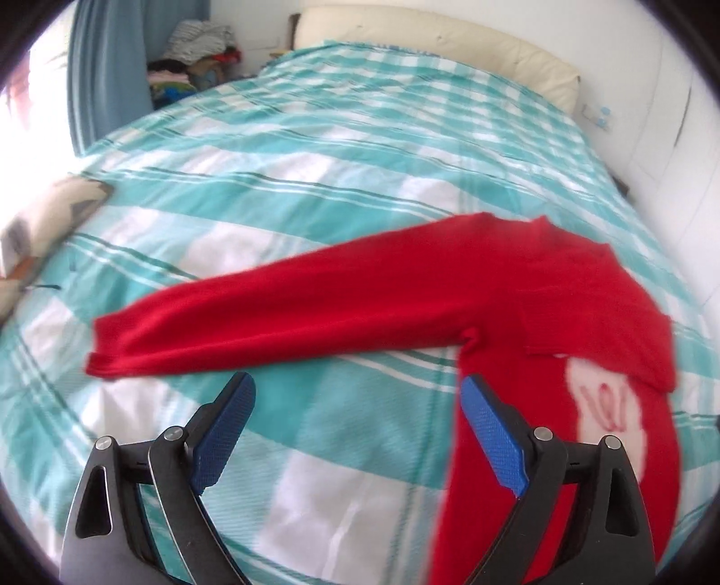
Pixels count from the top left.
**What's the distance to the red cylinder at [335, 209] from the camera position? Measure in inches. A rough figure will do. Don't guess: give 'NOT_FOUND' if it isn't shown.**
NOT_FOUND

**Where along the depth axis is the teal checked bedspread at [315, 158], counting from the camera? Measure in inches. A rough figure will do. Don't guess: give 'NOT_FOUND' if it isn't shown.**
14

